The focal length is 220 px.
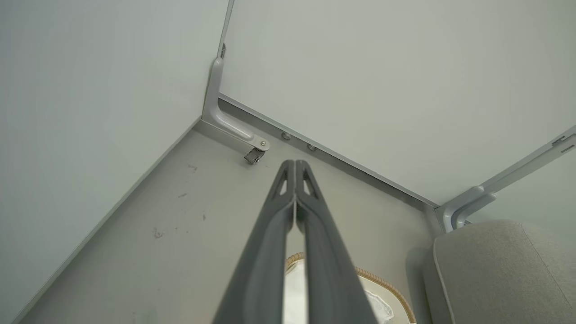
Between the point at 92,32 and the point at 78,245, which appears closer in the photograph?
the point at 92,32

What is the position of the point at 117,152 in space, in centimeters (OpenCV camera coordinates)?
(-24.7, -0.3, 30.6)

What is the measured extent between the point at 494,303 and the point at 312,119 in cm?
60.0

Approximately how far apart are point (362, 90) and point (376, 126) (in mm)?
125

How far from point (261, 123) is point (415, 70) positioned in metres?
0.50

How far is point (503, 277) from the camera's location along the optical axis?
0.43 meters

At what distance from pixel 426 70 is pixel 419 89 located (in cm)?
5.0

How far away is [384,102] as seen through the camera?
0.61 m

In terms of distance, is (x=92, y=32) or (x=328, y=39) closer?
(x=92, y=32)

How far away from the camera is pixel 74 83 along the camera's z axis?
0.626 feet

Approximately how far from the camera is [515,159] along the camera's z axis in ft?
2.11

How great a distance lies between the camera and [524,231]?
18.25 inches

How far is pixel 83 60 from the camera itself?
7.45 inches

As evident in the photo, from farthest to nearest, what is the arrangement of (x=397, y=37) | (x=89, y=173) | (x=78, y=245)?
(x=397, y=37) > (x=78, y=245) > (x=89, y=173)

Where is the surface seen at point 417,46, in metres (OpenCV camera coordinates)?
(0.298, -0.252, 0.501)

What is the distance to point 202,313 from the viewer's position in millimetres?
388

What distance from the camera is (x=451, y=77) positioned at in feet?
1.74

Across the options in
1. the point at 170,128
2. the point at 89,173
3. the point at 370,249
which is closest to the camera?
the point at 89,173

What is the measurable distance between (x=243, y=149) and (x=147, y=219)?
1.039 ft

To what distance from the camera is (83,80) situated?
7.84 inches

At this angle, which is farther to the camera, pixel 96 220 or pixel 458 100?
pixel 458 100

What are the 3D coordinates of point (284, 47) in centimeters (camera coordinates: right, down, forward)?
(-1.2, -27.3, 55.9)

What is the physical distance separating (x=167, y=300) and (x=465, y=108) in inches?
32.03
